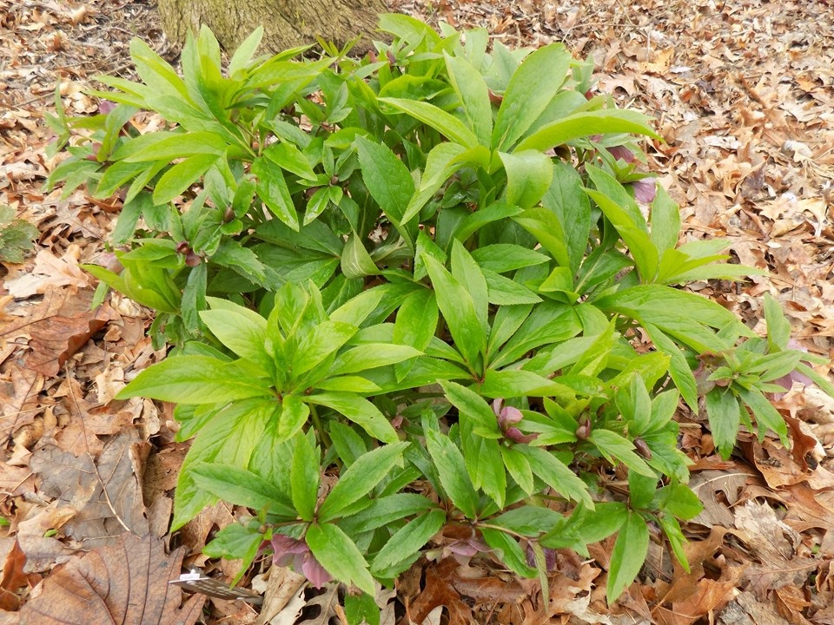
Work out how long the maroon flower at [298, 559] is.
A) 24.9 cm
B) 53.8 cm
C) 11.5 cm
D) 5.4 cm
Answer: D) 5.4 cm
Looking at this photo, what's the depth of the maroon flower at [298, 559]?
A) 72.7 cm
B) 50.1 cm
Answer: B) 50.1 cm
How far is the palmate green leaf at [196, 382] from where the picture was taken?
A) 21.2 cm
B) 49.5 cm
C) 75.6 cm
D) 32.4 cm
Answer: B) 49.5 cm
